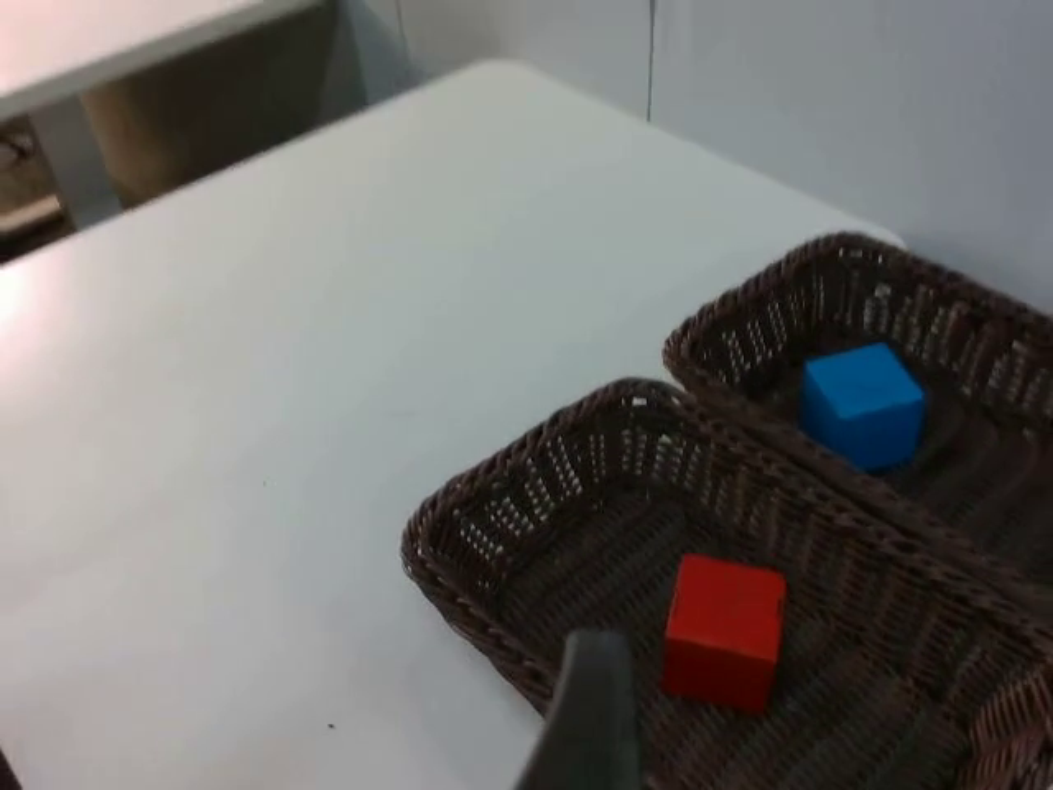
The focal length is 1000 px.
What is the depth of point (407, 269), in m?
0.790
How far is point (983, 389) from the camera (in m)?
0.624
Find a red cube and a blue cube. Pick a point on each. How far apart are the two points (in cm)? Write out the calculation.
Red cube: at (726, 616), depth: about 46.6 cm
Blue cube: at (861, 402), depth: about 55.5 cm
Difference in the image plane: about 13.7 cm
Depth difference = 55.5 - 46.6 = 8.9 cm
Straight-line distance = sqrt(difference in the image plane^2 + depth difference^2) = sqrt(13.7^2 + 8.9^2) = 16.3 cm
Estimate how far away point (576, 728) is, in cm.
8.9
